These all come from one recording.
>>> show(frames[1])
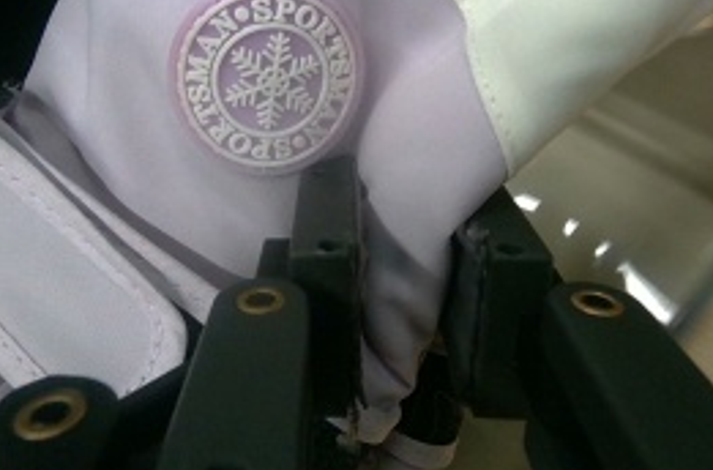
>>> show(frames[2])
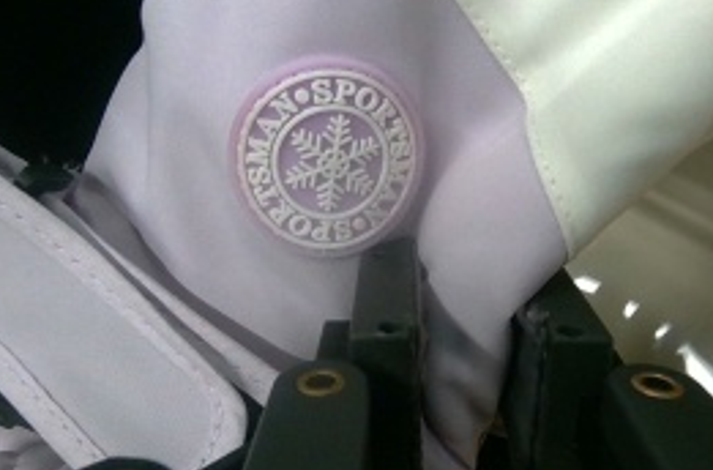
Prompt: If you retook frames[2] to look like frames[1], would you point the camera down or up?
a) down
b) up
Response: a)

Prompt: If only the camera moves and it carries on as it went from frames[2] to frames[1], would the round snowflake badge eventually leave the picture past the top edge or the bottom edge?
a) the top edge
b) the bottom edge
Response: a)

